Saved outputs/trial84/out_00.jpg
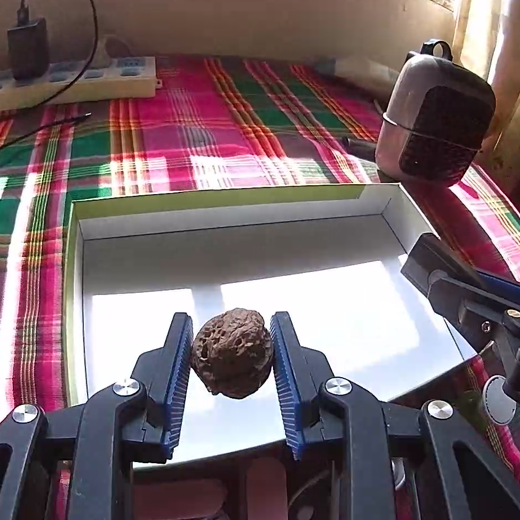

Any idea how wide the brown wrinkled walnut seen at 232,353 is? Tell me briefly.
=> To grasp the brown wrinkled walnut seen at 232,353, the gripper must open about 2.7 cm.
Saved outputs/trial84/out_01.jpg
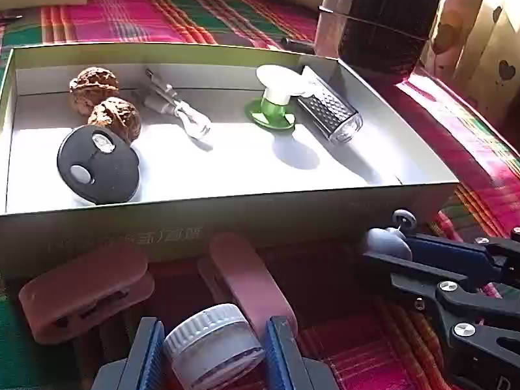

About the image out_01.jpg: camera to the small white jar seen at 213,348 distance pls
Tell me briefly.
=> The small white jar seen at 213,348 is at a depth of 11.0 cm.
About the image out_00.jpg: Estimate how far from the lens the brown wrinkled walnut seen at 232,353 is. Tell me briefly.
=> The brown wrinkled walnut seen at 232,353 appears at a camera distance of 9.8 cm.
